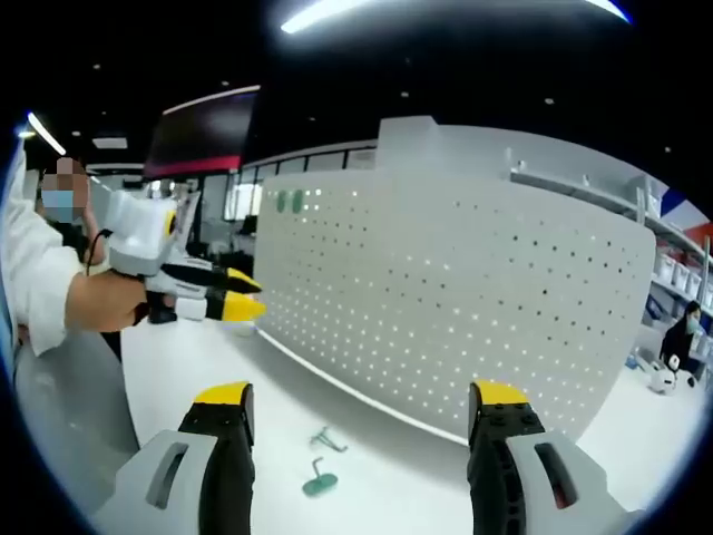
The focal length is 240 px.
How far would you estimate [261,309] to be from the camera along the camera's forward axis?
237 mm

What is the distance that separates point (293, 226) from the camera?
42.5 centimetres

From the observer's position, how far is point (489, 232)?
24.4cm

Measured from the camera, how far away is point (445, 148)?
242.9 cm

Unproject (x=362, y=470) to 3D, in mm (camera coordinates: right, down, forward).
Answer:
(2, 249, 225)

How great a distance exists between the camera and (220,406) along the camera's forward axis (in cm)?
7.5

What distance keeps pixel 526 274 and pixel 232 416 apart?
290 millimetres

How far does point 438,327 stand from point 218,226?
5.328 m

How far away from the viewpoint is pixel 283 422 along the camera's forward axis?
0.939ft

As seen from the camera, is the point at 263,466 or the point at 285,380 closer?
the point at 263,466

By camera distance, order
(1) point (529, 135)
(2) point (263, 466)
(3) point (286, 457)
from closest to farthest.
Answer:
(2) point (263, 466) < (3) point (286, 457) < (1) point (529, 135)

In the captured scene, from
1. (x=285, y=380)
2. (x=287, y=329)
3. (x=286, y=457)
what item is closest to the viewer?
(x=286, y=457)

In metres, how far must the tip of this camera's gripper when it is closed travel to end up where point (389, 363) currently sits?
0.226

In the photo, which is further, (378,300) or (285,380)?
(285,380)

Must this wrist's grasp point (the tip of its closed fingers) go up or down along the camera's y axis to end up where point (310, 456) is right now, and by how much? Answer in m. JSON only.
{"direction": "down", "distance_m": 0.180}

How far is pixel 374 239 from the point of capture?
1.086 feet

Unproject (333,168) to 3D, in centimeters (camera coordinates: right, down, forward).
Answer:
(-50.4, -198.6, 406.5)

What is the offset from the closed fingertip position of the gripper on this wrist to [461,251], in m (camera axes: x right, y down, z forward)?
(0.110, -0.085, 0.138)

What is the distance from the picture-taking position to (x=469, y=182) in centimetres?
24.9

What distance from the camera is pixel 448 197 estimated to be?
26.6 cm

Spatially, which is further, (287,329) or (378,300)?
(287,329)

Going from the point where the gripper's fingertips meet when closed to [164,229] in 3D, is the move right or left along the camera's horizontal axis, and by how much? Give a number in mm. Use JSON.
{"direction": "left", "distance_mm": 190}

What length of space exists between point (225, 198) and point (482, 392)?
18.869ft

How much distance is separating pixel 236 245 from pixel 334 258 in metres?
2.959

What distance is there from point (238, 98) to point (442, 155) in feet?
8.162

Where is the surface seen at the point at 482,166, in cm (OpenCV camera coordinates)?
(140.4, -125.3, 224.6)

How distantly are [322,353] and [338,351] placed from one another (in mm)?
42
